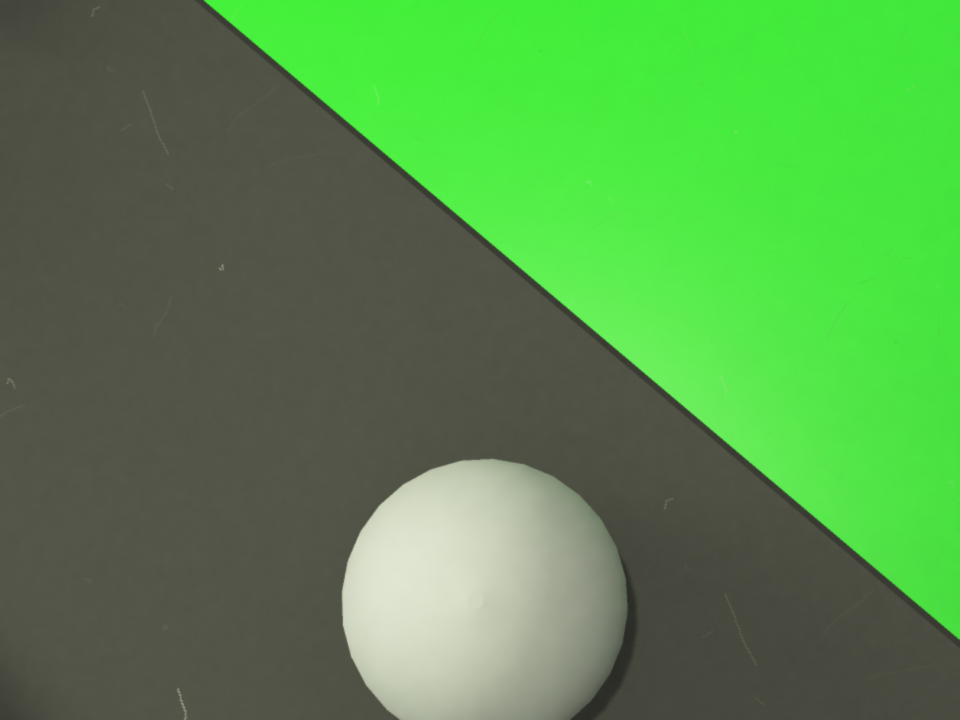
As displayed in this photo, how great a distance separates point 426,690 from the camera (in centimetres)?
38.1

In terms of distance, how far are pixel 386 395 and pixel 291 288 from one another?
0.039 metres

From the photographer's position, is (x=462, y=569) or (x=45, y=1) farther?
(x=45, y=1)

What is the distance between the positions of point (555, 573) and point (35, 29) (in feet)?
0.722

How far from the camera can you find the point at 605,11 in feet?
4.762

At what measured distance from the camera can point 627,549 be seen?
443 millimetres

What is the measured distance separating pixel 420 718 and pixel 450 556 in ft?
0.133

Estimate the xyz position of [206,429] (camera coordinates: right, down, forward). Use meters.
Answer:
(-0.073, 0.019, 0.455)

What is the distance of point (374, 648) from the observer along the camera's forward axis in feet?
1.270

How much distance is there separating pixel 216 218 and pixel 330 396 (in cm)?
5.9

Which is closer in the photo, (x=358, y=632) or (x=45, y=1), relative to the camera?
(x=358, y=632)

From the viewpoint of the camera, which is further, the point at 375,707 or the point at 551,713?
the point at 375,707

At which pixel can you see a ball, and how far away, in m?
(484, 597), 0.375 m

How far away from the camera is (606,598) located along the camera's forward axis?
0.389m

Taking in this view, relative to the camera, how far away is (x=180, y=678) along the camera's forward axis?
1.460 ft

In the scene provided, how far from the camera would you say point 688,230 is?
1.418 m

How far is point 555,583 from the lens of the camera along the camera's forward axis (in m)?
0.380

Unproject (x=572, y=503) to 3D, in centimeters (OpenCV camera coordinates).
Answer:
(2.2, 3.3, 39.7)
